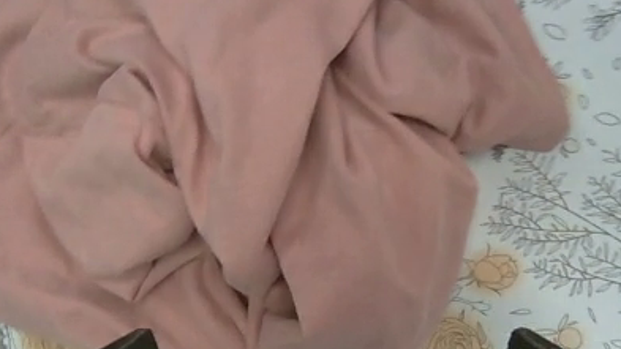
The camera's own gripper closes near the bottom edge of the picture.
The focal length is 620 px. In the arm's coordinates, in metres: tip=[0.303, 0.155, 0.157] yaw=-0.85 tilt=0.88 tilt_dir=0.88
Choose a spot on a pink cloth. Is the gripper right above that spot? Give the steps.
Pink cloth: pixel (144, 101)
Where the gripper would land: (378, 313)
Offset right in the picture ~ -0.090 m
Offset up in the picture ~ 0.081 m
Picture right, in the arm's axes = (cos(yaw), sin(yaw)) = (cos(-0.85), sin(-0.85)) = (0.660, -0.751)
Picture up, in the arm's axes = (-sin(yaw), cos(yaw)) = (0.751, 0.660)
Move = offset right * picture right + offset up * picture up = -0.090 * (0.660, -0.751) + 0.081 * (0.751, 0.660) = (0.001, 0.121) m
Target = tip + move = (0.303, 0.155) + (0.001, 0.121) = (0.304, 0.276) m
Length of the move = sqrt(0.001**2 + 0.121**2) = 0.121 m
Lined up (within 0.02 m)? 0.121 >= 0.02, so no
